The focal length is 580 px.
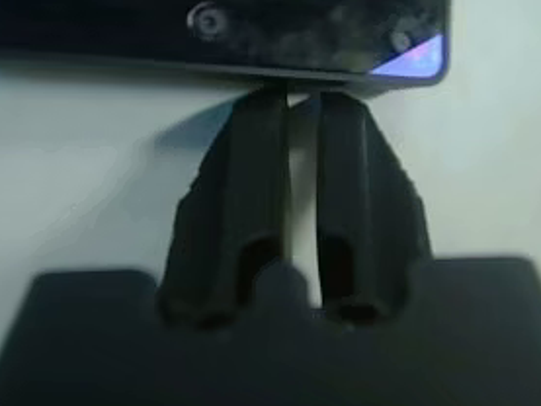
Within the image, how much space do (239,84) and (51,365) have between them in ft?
0.226

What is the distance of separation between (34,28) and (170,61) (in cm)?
2.2

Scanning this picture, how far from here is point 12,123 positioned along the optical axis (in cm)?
10.5

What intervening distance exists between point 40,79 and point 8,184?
0.065ft

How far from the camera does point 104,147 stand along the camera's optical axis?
10.9 centimetres

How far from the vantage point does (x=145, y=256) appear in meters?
0.112

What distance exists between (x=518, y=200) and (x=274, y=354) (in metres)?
0.084

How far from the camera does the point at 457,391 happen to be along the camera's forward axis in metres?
0.052

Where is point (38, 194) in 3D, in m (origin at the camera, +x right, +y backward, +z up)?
(-0.042, -0.107, 0.002)

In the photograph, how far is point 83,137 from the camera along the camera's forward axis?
0.354 ft

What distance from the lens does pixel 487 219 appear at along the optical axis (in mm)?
119

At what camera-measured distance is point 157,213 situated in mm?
112

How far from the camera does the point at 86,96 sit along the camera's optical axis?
107 mm

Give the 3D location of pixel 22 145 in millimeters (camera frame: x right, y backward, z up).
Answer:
(-45, -106, 11)

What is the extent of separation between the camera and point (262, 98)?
104 millimetres

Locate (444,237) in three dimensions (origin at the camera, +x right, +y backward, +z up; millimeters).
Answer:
(35, -118, -7)

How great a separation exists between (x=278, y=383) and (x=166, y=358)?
0.011m
